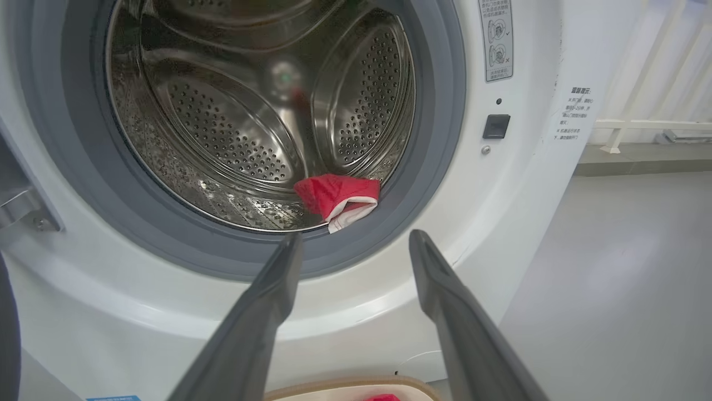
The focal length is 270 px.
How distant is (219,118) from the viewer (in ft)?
1.580

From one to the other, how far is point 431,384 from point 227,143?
558 mm

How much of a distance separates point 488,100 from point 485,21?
0.061 meters

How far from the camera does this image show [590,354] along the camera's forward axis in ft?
1.671

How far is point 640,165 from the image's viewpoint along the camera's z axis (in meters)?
1.214

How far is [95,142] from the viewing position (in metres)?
0.202

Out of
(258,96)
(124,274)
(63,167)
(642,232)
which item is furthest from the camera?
(642,232)

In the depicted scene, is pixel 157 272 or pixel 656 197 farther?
pixel 656 197

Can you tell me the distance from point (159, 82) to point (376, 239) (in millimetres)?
417

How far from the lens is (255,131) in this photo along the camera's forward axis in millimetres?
522

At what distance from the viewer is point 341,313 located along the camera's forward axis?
327 millimetres

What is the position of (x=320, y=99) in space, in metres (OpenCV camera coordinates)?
(-0.069, -0.177, 0.505)

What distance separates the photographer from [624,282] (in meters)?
0.667

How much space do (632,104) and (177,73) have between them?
183.6cm

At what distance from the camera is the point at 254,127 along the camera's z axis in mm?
519

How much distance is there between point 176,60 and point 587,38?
1.706ft

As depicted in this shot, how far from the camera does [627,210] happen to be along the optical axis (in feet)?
3.091

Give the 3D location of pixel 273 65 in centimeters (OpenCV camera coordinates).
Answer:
(-14.6, -22.4, 46.7)

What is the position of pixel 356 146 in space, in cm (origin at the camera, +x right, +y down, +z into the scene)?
(0.0, -9.1, 52.7)

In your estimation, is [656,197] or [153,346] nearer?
[153,346]

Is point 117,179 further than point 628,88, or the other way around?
point 628,88

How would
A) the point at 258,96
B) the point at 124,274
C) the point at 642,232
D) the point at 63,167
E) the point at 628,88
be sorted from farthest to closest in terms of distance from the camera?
the point at 628,88 → the point at 642,232 → the point at 258,96 → the point at 124,274 → the point at 63,167

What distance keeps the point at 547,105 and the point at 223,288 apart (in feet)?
1.167
